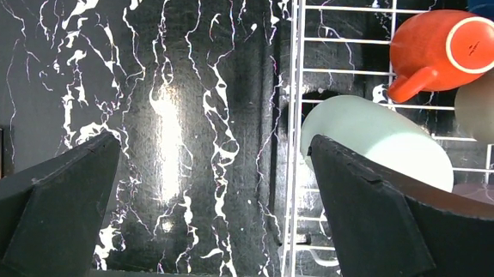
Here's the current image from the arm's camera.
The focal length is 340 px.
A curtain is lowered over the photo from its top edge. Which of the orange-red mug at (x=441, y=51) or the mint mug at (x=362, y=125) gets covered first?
the orange-red mug
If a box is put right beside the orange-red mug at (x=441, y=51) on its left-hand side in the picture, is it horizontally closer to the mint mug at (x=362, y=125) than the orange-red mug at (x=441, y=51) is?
yes
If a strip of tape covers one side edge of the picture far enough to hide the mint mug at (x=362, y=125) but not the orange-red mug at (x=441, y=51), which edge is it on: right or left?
left
